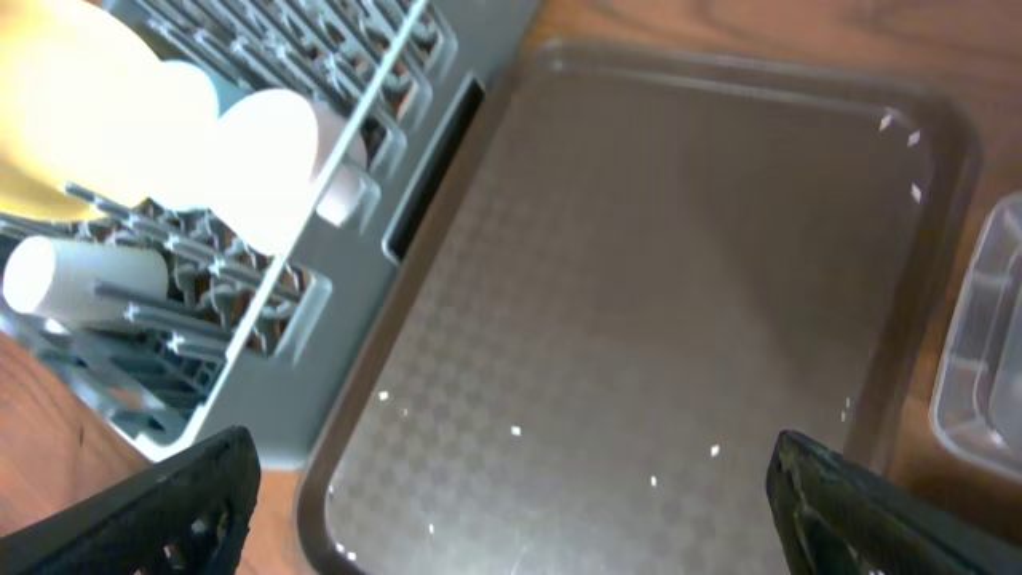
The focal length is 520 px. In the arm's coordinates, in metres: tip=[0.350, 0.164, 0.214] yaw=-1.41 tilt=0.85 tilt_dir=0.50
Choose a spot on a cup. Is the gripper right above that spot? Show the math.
Cup: pixel (55, 270)
Going straight down, the gripper lands at: (647, 477)
Error right in the image ≈ -0.393 m
Error up in the image ≈ 0.136 m
Image right, in the arm's axes = (cos(yaw), sin(yaw)) = (cos(-1.41), sin(-1.41)) = (0.160, -0.987)
Image up, in the arm's axes = (-sin(yaw), cos(yaw)) = (0.987, 0.160)
Move = error right × image right + error up × image up = -0.393 × (0.160, -0.987) + 0.136 × (0.987, 0.160) = (0.071, 0.410) m
Target = tip + move = (0.350, 0.164) + (0.071, 0.410) = (0.421, 0.574) m
Distance to move = √(0.071² + 0.410²) = 0.416 m
Lined up (within 0.02 m)? 0.416 ≥ 0.02, so no
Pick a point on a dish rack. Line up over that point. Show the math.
Dish rack: pixel (232, 353)
Going straight down, the gripper lands at: (647, 477)
Error right in the image ≈ -0.212 m
Error up in the image ≈ 0.063 m
Image right, in the arm's axes = (cos(yaw), sin(yaw)) = (cos(-1.41), sin(-1.41)) = (0.160, -0.987)
Image up, in the arm's axes = (-sin(yaw), cos(yaw)) = (0.987, 0.160)
Move = error right × image right + error up × image up = -0.212 × (0.160, -0.987) + 0.063 × (0.987, 0.160) = (0.028, 0.219) m
Target = tip + move = (0.350, 0.164) + (0.028, 0.219) = (0.378, 0.383) m
Distance to move = √(0.028² + 0.219²) = 0.221 m
Already lined up (within 0.02 m)? 0.221 ≥ 0.02, so no
